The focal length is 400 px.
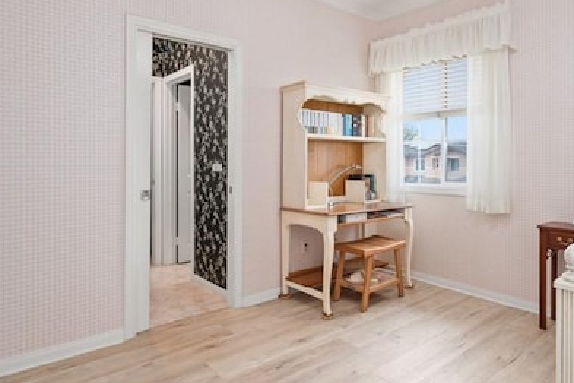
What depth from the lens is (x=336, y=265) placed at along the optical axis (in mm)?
3615

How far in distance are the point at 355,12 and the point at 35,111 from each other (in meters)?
2.91

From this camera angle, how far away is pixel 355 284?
3.23m

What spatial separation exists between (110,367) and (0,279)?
75 cm

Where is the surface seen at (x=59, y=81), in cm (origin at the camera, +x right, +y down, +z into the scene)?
(-131, -65, 244)

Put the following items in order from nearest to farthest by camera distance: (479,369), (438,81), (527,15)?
(479,369)
(527,15)
(438,81)

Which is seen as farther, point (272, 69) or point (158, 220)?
point (158, 220)

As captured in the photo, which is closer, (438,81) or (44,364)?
(44,364)

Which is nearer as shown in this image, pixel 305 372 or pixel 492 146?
pixel 305 372

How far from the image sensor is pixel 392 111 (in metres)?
3.82

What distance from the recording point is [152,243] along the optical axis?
472 cm

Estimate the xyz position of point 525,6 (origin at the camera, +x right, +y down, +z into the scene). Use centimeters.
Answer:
(186, -144, 281)

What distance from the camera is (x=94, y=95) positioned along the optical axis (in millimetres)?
2563

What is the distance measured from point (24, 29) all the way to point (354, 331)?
2.69m

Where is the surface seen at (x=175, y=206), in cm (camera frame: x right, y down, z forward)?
(-122, 15, 469)

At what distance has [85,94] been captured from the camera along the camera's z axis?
253 cm

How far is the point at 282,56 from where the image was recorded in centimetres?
339

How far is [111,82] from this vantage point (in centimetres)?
262

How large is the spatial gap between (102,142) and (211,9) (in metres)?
1.25

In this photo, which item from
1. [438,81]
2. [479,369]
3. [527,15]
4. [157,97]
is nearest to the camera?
[479,369]

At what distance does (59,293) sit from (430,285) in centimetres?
287

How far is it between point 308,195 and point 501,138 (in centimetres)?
164

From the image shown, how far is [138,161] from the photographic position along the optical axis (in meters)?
2.74
